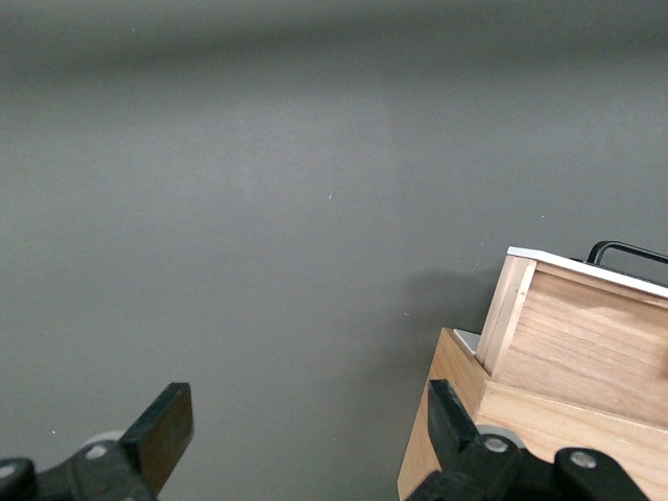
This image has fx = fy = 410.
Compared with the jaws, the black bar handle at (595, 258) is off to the right.
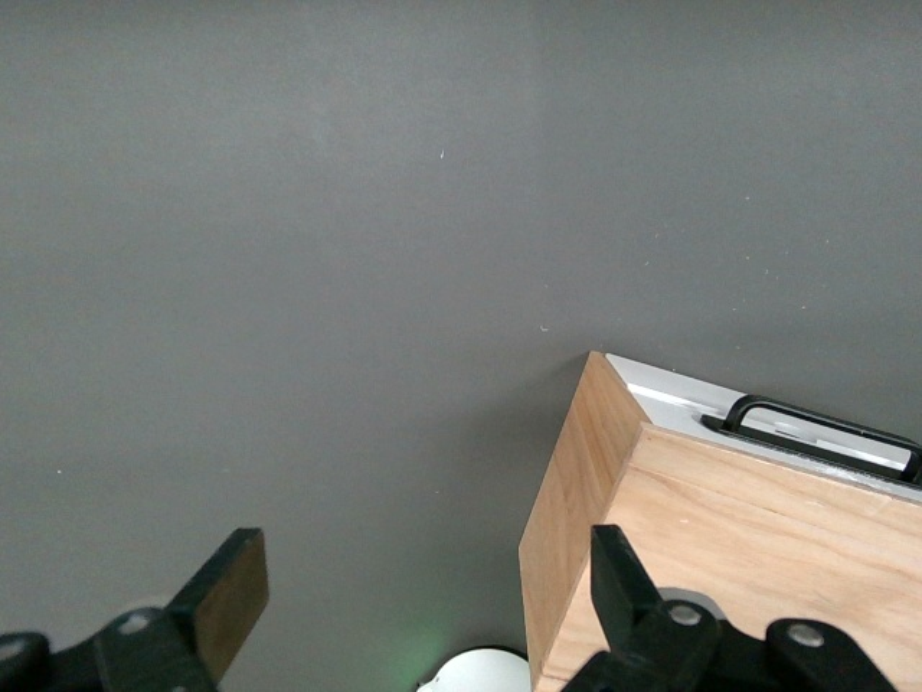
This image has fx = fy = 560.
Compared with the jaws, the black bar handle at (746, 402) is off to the right.
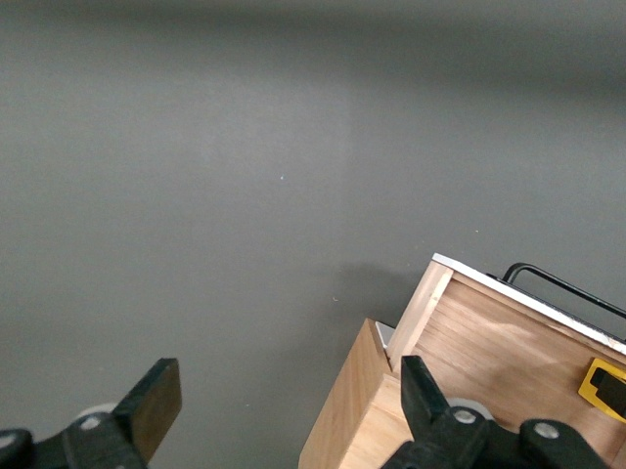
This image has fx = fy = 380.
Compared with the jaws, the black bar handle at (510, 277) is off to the right.
